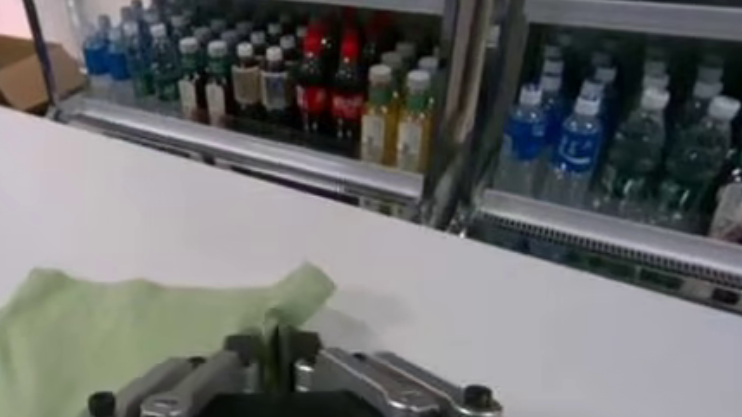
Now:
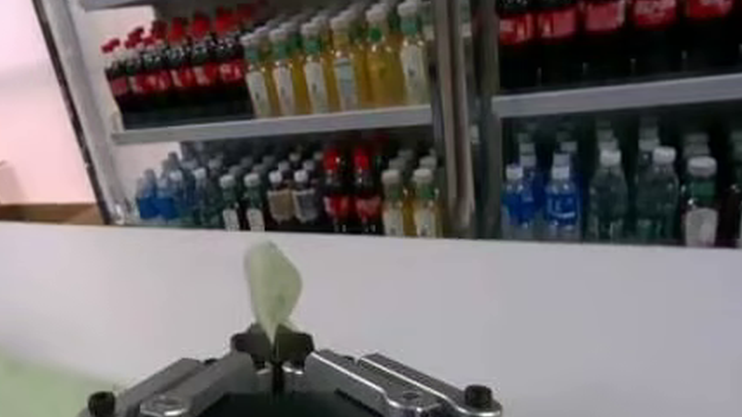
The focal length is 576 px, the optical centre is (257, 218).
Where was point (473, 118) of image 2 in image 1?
[496, 16]
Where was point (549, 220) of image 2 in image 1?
[556, 163]
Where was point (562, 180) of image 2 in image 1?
[587, 117]
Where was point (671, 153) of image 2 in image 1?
[734, 107]
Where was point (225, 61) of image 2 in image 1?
out of view
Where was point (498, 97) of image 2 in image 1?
out of view
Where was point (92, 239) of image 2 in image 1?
out of view
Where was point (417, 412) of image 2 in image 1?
on the gripper
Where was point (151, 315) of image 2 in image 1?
out of view
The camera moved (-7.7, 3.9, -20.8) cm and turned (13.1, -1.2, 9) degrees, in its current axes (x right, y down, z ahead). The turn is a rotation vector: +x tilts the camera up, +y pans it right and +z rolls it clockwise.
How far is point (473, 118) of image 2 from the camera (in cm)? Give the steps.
In image 1: (496, 16)
Lens distortion: small
Corrected for the turn = (496, 16) rotated by (-13.1, 1.2, -9) degrees = (473, 120)
Parallax in y = 120 − 118 = 2 px, too small to triangulate
Estimated depth ≈ 105.0 cm
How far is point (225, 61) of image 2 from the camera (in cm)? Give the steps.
In image 1: out of view, so can't triangulate
Estimated depth ≈ 134.2 cm
